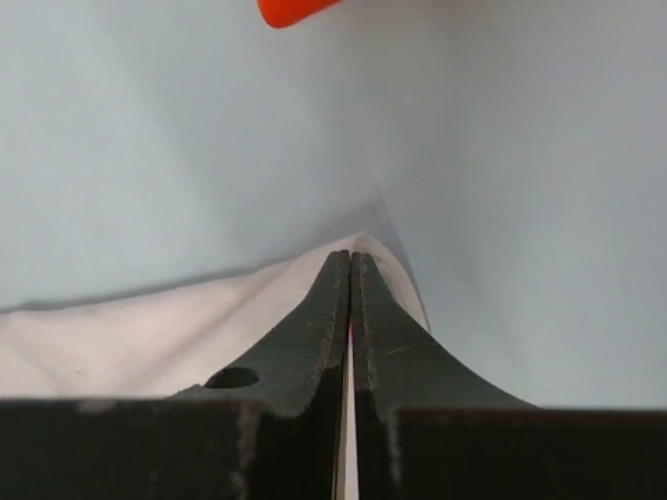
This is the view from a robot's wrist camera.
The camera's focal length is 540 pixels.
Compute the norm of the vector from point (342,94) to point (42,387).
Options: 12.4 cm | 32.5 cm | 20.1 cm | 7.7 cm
20.1 cm
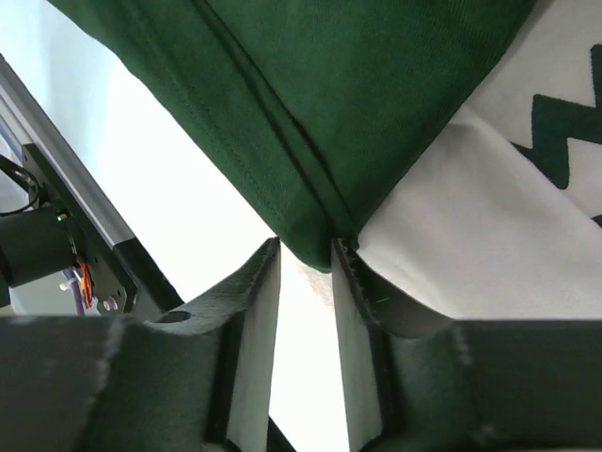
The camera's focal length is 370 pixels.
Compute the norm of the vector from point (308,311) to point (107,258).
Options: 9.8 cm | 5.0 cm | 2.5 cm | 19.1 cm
19.1 cm
